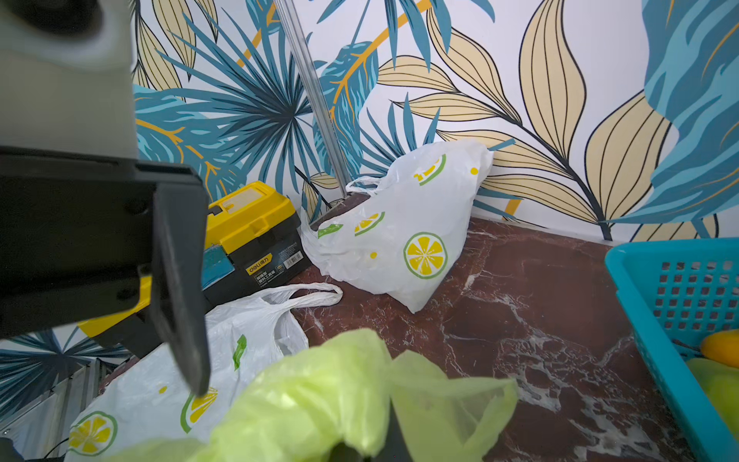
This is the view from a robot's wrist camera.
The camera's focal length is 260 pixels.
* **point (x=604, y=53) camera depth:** 33.7 cm
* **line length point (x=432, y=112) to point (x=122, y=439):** 71.0 cm
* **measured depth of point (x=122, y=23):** 8.3 cm
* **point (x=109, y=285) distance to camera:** 12.1 cm
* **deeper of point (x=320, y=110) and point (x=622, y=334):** Point (x=320, y=110)
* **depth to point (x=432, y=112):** 54.4 cm
